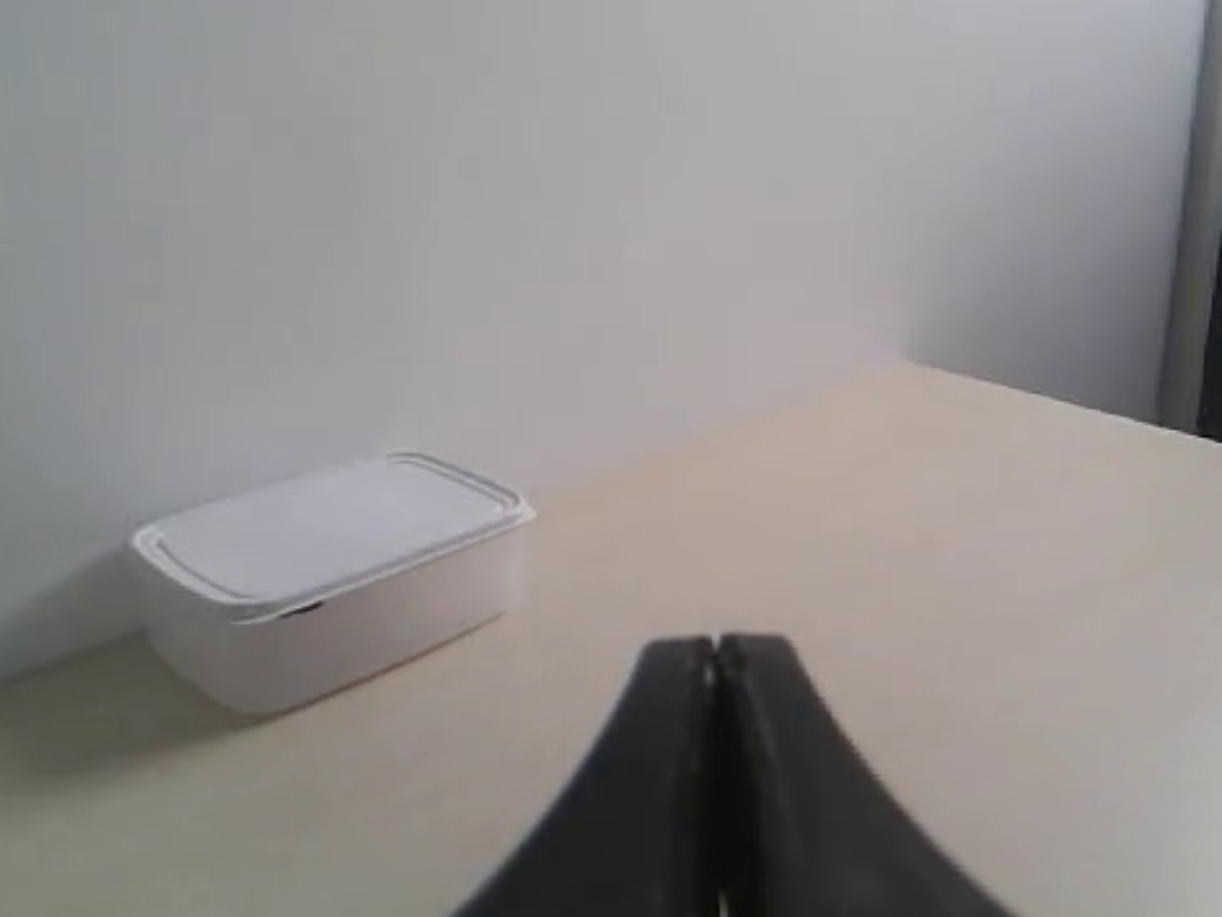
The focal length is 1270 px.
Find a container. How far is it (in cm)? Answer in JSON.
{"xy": [332, 576], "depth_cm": 62.3}
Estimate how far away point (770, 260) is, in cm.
98.6
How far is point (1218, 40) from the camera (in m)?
1.419
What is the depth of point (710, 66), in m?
0.882
